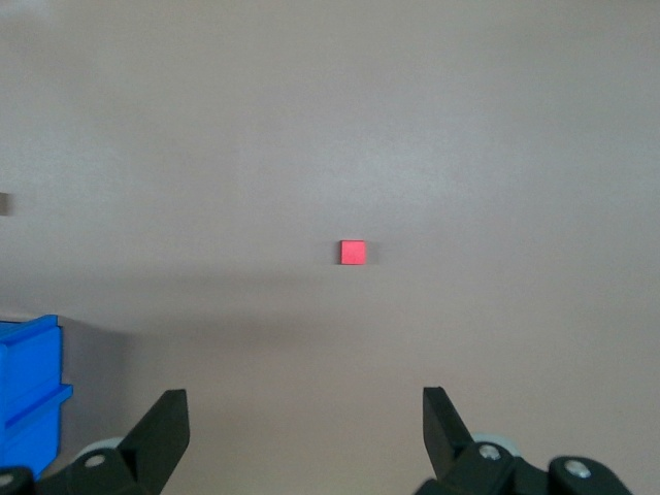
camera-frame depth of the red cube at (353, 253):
61.4 centimeters
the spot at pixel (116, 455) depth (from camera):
10.4 centimeters
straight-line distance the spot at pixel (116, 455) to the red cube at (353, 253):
52.0 centimeters
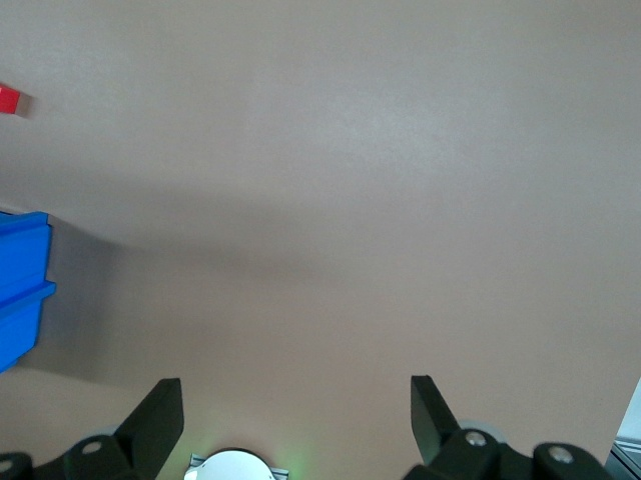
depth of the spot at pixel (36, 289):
62.3 centimeters
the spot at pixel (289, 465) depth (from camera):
73.7 centimeters
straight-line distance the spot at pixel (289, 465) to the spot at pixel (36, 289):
54.6 centimeters
